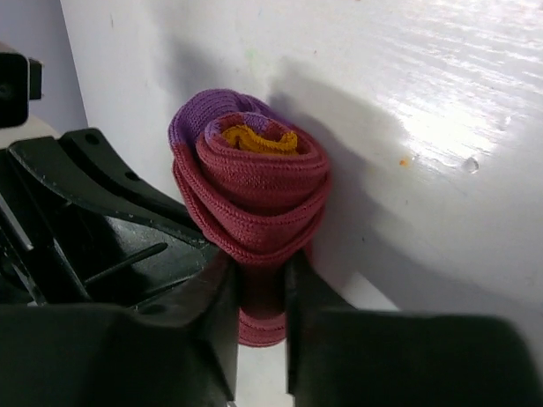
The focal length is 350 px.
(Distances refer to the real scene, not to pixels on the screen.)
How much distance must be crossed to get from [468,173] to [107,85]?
1.275 feet

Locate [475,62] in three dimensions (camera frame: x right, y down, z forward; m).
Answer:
(0.051, -0.035, 0.084)

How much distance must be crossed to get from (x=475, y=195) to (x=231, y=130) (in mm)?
80

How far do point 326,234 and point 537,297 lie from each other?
0.078 meters

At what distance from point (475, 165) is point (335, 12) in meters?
0.066

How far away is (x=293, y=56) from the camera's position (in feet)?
0.441

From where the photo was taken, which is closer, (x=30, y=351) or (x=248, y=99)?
(x=30, y=351)

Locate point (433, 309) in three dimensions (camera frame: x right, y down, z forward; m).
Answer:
(0.055, 0.036, 0.116)

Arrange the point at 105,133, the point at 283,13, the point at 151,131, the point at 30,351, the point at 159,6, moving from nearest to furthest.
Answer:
1. the point at 30,351
2. the point at 283,13
3. the point at 159,6
4. the point at 151,131
5. the point at 105,133

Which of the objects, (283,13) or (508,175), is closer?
(508,175)

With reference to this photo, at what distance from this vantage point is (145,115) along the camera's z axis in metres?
0.303

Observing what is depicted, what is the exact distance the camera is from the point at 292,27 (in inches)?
5.15

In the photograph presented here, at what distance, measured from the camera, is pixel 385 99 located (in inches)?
4.23

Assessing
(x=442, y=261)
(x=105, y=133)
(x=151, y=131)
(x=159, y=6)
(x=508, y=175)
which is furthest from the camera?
(x=105, y=133)

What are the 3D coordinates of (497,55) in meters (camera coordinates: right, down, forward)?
(0.053, -0.035, 0.080)

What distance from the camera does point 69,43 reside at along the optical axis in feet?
1.672

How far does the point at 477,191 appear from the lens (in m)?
0.093

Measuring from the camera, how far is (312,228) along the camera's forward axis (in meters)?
0.127

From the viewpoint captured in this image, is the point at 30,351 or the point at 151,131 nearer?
the point at 30,351

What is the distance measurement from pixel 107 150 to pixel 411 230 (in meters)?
0.166

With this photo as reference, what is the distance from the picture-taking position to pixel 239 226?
0.112 meters

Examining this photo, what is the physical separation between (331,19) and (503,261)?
92 millimetres

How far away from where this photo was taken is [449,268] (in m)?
0.106
